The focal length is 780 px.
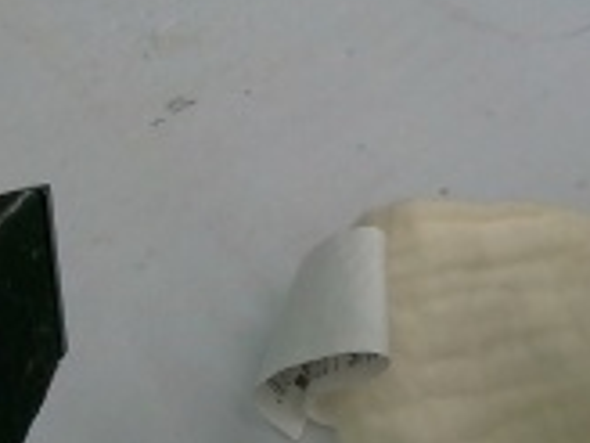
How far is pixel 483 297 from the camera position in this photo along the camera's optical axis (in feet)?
0.623

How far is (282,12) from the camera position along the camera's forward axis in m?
0.266

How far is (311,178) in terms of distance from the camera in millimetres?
216

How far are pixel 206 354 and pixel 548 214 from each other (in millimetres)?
96

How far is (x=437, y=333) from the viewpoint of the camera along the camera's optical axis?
184 millimetres

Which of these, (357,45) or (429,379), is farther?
(357,45)

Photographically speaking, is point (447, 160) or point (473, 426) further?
point (447, 160)

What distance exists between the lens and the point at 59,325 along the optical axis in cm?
9.9

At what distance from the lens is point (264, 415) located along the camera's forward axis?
170mm

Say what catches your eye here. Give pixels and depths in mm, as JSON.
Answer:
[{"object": "white label", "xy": [329, 325], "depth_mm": 163}]

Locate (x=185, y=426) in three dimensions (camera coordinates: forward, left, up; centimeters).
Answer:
(16.9, 2.4, -4.4)

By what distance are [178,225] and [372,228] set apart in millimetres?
52

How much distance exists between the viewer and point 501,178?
8.51 inches

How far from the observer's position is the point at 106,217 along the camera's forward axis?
0.677 ft

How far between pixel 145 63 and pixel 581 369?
0.157 metres

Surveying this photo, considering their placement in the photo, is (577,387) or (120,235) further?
(120,235)

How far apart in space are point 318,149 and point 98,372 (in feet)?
0.288

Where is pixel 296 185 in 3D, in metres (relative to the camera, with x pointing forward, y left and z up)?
(0.214, 0.000, 0.010)
